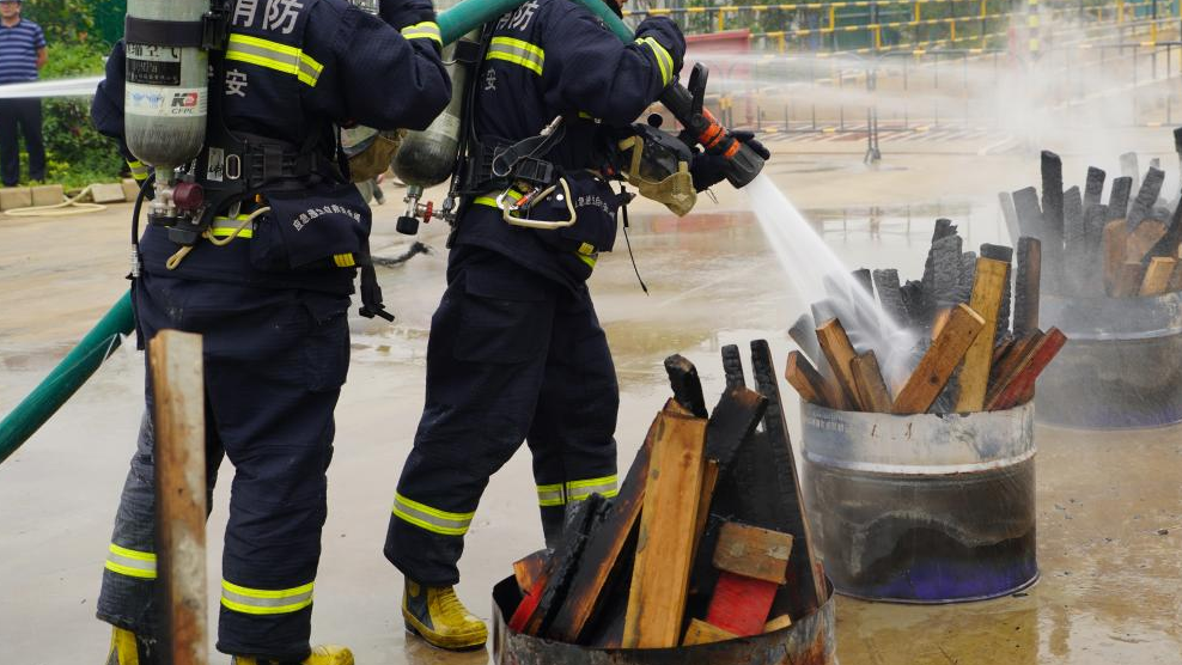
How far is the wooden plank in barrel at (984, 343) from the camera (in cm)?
368.9
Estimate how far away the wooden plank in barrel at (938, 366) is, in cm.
365.2
